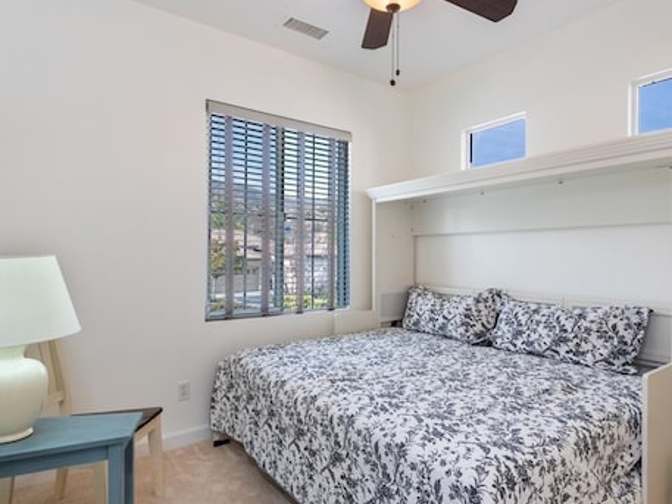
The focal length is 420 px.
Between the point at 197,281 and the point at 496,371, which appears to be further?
the point at 197,281

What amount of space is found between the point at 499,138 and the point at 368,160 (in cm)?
111

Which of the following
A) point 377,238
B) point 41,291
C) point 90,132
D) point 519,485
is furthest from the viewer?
point 377,238

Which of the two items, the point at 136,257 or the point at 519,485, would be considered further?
the point at 136,257

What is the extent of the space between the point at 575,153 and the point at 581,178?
51 centimetres

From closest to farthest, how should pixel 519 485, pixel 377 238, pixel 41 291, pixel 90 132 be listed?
1. pixel 519 485
2. pixel 41 291
3. pixel 90 132
4. pixel 377 238

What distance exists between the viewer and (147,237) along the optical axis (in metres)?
2.72

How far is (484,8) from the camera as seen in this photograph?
71.7 inches

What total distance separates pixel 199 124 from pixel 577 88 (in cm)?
252

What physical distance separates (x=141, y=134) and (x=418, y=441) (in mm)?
2404

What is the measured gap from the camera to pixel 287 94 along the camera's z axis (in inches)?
128

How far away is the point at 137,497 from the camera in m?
2.21

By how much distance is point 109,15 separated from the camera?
2629 mm

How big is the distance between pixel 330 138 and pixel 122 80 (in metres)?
1.50

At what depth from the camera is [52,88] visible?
247 cm

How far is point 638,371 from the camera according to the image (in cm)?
217

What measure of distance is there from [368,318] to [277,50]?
2.20m

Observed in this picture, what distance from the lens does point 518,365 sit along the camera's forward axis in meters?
2.28

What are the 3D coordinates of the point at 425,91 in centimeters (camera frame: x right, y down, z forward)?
(84, -148, 385)

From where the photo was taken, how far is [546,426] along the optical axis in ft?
4.76

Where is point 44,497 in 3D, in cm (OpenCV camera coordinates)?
(-148, 126, 225)

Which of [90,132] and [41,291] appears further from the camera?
[90,132]

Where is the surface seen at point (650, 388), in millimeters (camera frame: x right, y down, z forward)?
(1243, 539, 1563)
